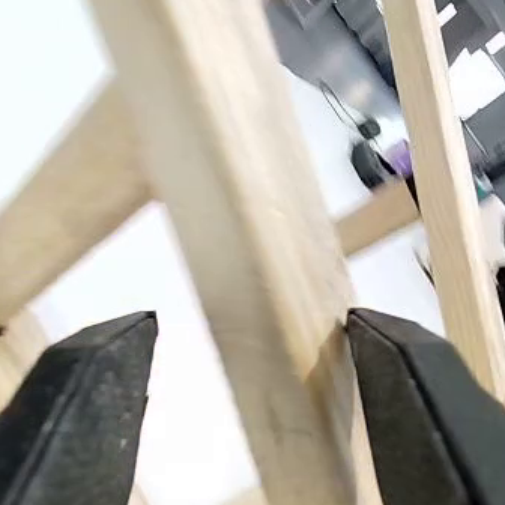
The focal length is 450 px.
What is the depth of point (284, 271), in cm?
9.0
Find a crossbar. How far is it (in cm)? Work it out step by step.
Location: (44, 235)
Opposite edges: (23, 185), (94, 246)
Apparent size = sqrt((94 - 23)^2 + (246 - 185)^2) = 94 px
Real size: about 2.7 cm
Depth = focal length * real size / apparent size = 450 * 2.7 / 94 = 12.9 cm
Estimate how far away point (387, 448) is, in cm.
7.3
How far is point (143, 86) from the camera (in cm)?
8.9
